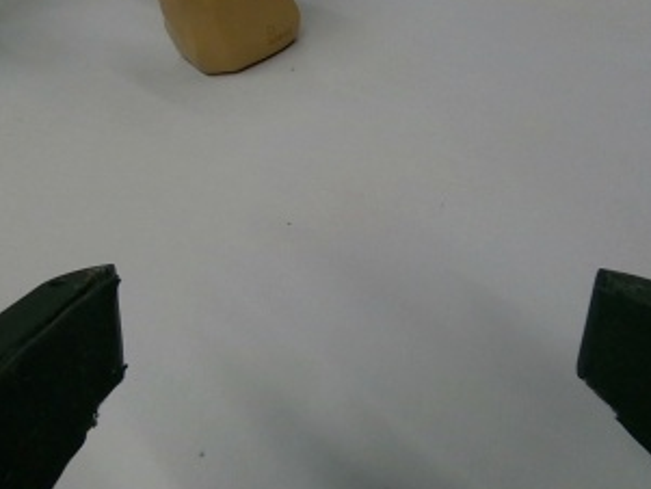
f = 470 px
The spot at <254, 236> and the pouch at pixel <230, 24>: which of them is farther from the lens?
(A) the spot at <254, 236> (B) the pouch at pixel <230, 24>
(B)

In terms of depth, which comes first from the camera: the spot at <377, 53> or the spot at <290, 438>?
(A) the spot at <377, 53> (B) the spot at <290, 438>
(B)

Estimate the distance from the camera to the spot at <539, 288>.
(A) 9cm (B) 4cm (C) 33cm (D) 17cm
(D)

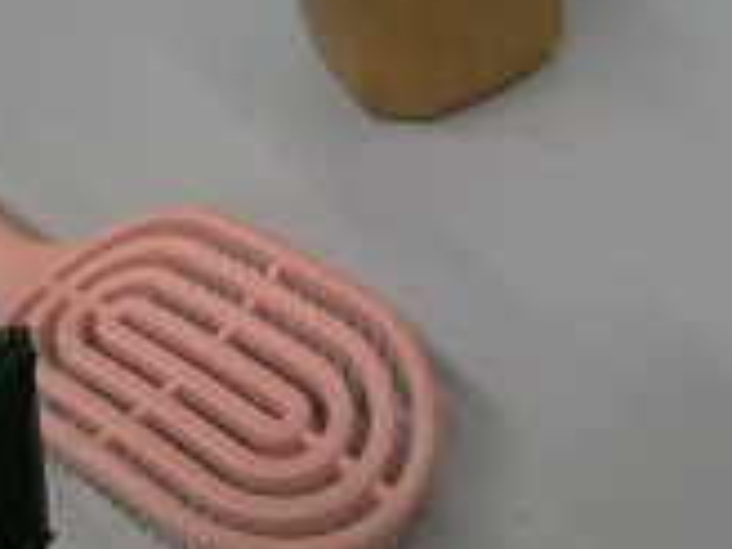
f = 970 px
The spot at <212, 546> and the spot at <15, 212>: which of them is farther from the lens?
(A) the spot at <15, 212> (B) the spot at <212, 546>
(A)

In terms of depth, which comes first from the camera: the hairbrush at pixel <207, 399> or the spot at <493, 33>?
(A) the spot at <493, 33> (B) the hairbrush at pixel <207, 399>
(B)

Estimate the distance from the camera to the spot at <354, 354>.
(A) 22cm (B) 14cm
(A)

